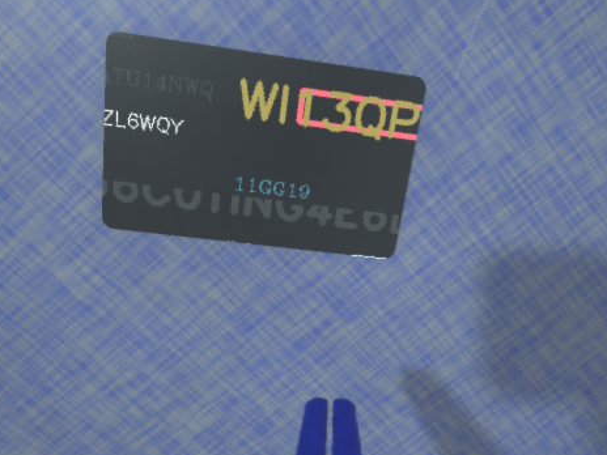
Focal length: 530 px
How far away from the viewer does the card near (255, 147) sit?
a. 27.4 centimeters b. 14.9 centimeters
b. 14.9 centimeters
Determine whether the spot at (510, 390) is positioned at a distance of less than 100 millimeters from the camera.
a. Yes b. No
b. No
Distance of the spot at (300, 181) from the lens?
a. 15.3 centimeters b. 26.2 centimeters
a. 15.3 centimeters
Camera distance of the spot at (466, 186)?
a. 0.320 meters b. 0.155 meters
b. 0.155 meters
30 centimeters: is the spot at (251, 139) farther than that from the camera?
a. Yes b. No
b. No
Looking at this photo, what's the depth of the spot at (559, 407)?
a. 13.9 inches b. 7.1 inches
b. 7.1 inches
